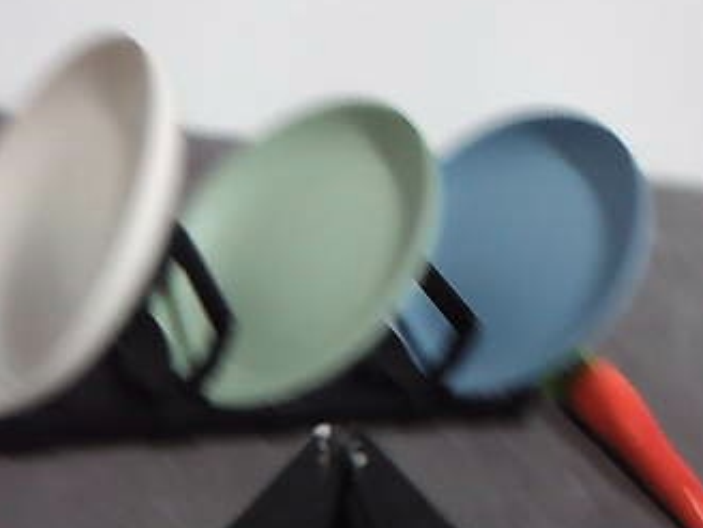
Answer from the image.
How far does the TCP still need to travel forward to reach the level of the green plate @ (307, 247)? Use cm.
Approximately 43 cm
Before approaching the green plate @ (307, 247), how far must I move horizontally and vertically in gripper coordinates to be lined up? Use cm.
2 cm to the left, then 12 cm down
